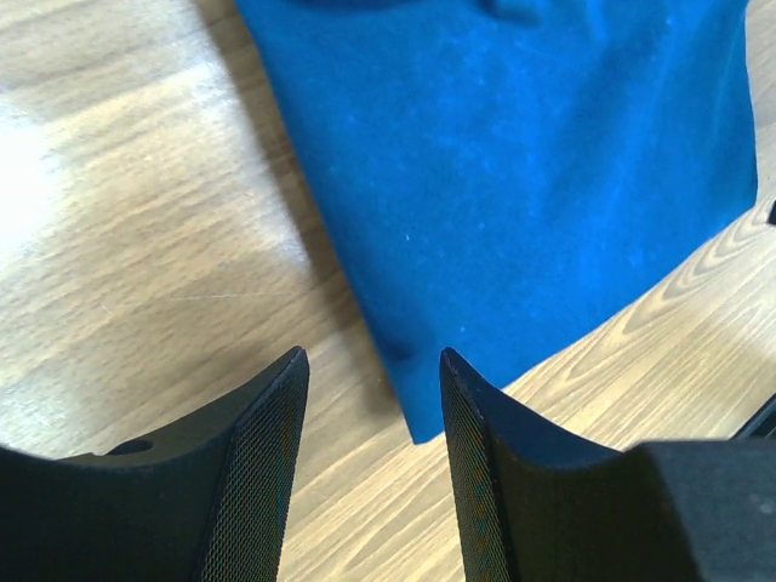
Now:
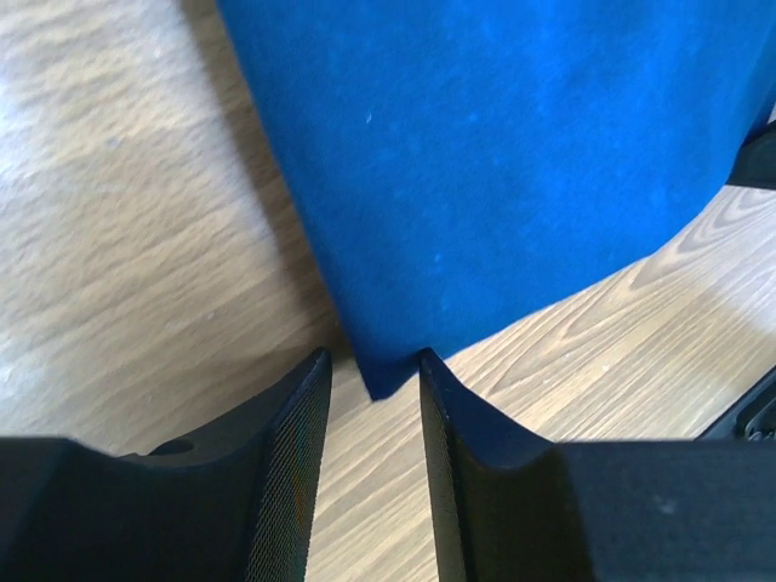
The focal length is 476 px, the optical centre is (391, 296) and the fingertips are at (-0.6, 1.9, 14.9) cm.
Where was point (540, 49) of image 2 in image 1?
[527, 170]
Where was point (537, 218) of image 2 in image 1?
[537, 292]
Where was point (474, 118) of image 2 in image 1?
[483, 226]
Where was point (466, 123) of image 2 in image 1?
[477, 231]
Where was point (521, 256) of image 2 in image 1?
[527, 321]
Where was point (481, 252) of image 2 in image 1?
[496, 321]
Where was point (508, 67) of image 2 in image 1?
[504, 188]
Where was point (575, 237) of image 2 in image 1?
[568, 301]
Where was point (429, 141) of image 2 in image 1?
[451, 247]
